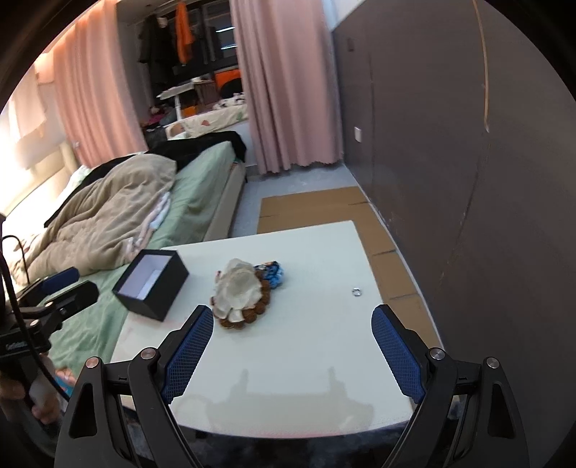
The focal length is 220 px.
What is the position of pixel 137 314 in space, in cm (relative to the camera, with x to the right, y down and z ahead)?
(-28.1, 12.2, 32.2)

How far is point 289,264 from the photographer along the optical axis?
1.217 feet

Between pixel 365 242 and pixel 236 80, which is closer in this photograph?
pixel 365 242

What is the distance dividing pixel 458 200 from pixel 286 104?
1383 millimetres

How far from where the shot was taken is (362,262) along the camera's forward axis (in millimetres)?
344

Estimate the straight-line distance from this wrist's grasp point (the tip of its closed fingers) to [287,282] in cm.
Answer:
21.6

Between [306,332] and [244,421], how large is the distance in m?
0.14

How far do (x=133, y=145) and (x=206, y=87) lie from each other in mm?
1031

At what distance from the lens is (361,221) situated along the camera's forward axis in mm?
1146

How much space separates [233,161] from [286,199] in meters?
0.43

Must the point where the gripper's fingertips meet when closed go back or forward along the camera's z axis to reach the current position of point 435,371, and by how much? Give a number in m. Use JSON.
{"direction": "back", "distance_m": 0.072}

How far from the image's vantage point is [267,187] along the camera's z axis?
162.8cm

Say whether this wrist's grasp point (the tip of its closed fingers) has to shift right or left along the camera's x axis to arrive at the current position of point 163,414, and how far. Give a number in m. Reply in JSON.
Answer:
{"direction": "left", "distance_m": 0.036}

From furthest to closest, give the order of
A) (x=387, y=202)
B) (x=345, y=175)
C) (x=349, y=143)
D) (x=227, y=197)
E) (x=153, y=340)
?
(x=345, y=175) → (x=349, y=143) → (x=227, y=197) → (x=387, y=202) → (x=153, y=340)

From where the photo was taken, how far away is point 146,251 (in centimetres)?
37.5

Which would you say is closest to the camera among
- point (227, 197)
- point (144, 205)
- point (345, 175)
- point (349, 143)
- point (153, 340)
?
point (153, 340)

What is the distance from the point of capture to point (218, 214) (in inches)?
37.14

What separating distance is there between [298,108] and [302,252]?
1.44 meters

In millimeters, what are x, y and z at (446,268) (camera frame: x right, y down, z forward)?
(490, 64, 573)

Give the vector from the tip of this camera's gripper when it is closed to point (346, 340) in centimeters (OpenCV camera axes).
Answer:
(6.8, 7.9, 12.3)

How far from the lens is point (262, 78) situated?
1212 mm

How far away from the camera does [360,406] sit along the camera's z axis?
0.606ft

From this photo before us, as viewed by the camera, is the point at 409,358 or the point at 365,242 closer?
the point at 409,358

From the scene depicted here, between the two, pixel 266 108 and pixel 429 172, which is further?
pixel 266 108

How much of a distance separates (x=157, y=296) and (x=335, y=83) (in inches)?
67.76

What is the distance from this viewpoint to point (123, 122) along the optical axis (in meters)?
1.28

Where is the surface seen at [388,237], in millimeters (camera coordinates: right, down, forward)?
(479, -48, 1020)
